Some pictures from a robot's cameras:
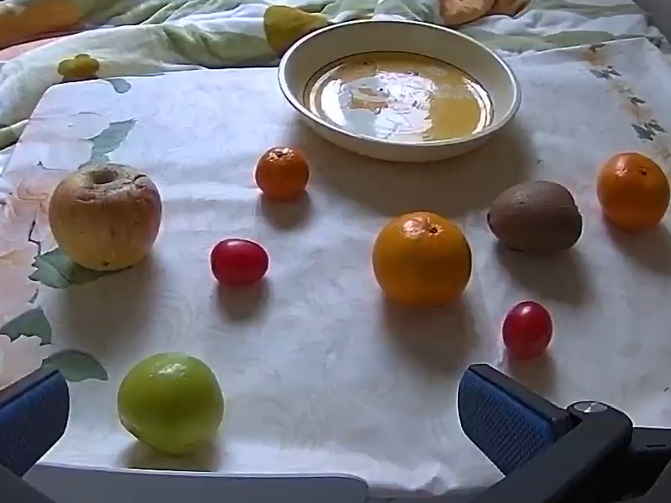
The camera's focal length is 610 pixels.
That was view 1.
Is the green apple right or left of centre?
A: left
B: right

A: left

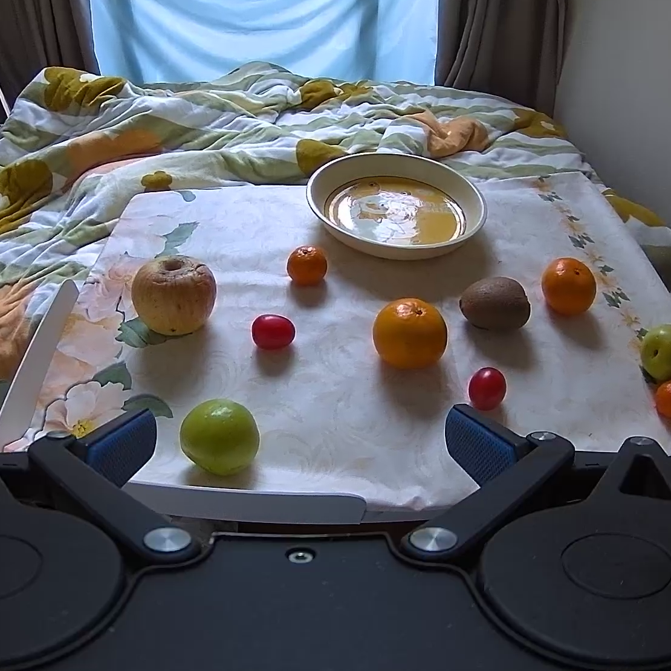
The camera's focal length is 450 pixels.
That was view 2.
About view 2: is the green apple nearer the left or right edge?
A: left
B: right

B: right

